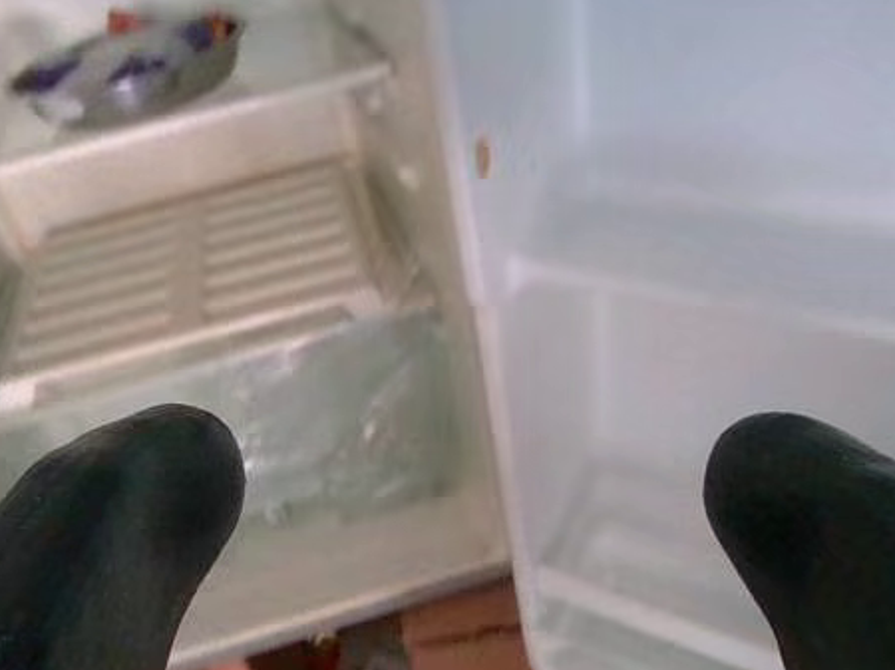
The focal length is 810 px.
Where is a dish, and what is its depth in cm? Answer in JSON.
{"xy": [126, 60], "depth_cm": 51.1}
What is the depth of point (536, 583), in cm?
50.8
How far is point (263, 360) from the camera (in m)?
0.633
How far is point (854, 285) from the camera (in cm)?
30.2
